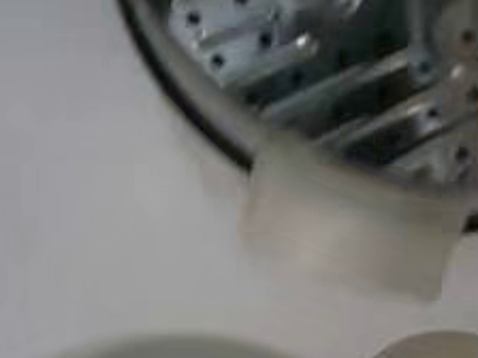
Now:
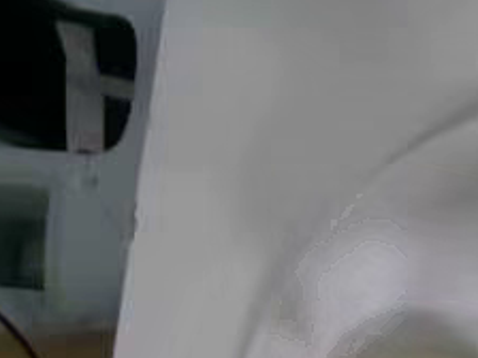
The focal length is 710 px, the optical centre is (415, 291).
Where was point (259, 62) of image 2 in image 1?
out of view
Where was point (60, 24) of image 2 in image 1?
out of view
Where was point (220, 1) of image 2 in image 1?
out of view
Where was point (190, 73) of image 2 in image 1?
out of view
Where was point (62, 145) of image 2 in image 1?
out of view
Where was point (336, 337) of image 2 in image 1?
out of view
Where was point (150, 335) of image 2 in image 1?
out of view
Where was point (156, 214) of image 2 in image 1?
out of view
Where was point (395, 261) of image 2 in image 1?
out of view
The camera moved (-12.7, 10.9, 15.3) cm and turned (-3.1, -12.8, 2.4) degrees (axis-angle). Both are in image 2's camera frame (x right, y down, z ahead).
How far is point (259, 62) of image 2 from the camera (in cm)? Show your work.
Same point in image 1: out of view, so can't triangulate
Depth by eye ≈ 31.8 cm
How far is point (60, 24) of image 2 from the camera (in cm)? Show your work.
Same point in image 1: out of view, so can't triangulate
Depth by eye ≈ 80.6 cm
